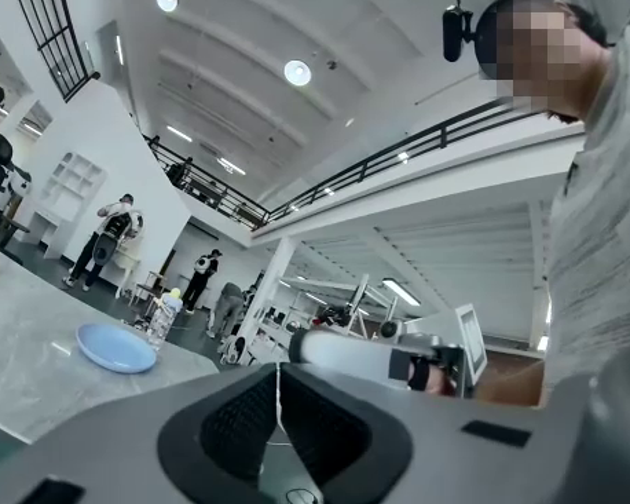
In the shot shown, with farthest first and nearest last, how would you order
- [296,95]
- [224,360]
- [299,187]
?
[299,187] → [296,95] → [224,360]

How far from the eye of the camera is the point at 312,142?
6.125 meters

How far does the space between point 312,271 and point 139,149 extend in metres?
4.914

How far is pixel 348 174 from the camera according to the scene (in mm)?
3738

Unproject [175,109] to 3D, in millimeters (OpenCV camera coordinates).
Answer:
(-4969, -5485, 5832)

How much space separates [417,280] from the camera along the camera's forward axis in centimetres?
354.0

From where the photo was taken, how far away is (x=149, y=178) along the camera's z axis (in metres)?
3.159

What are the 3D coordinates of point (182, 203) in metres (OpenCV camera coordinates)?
(-2.626, -1.025, 3.589)

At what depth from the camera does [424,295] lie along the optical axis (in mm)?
3856

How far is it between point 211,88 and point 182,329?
686.4 cm

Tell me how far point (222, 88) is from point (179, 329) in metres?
6.584

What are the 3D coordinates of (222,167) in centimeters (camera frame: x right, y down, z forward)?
(-398.7, -381.7, 823.2)

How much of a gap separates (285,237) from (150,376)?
11.436ft

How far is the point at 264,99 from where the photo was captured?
532.7cm

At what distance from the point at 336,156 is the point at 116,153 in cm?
496.5

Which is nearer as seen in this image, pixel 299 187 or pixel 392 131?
pixel 392 131

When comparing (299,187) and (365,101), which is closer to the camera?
(365,101)

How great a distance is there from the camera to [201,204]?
494.9cm

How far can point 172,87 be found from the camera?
4.936 metres

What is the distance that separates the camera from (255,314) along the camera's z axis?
3.298 metres

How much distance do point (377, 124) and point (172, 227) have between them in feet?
15.101

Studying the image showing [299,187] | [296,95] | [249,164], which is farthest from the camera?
[249,164]
